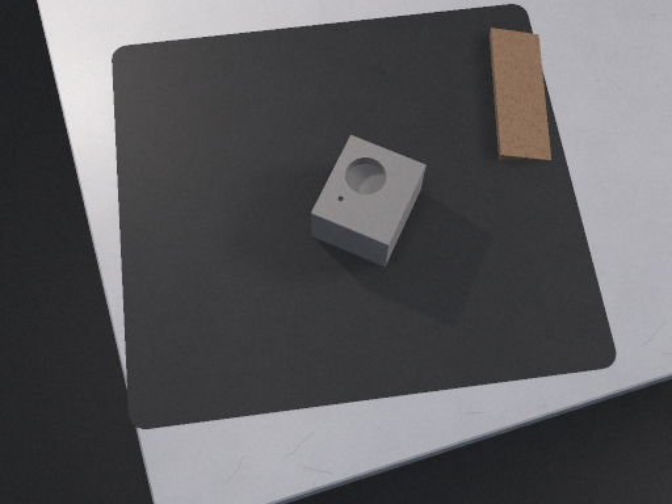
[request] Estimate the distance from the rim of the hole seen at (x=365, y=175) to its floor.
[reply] About 1.3 centimeters
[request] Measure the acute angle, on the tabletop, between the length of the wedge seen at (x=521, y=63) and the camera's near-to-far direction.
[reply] About 1 deg
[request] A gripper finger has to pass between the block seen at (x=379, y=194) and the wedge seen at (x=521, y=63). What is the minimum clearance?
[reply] About 8.9 centimeters
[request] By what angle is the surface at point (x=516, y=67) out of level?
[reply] About 12 deg
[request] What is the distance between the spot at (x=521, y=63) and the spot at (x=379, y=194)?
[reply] About 24.6 centimeters
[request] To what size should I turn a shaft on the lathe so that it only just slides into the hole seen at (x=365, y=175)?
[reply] About 4.0 centimeters
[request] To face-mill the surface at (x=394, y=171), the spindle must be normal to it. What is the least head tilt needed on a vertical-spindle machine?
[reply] About 0 deg
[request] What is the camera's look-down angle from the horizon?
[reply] About 68 deg
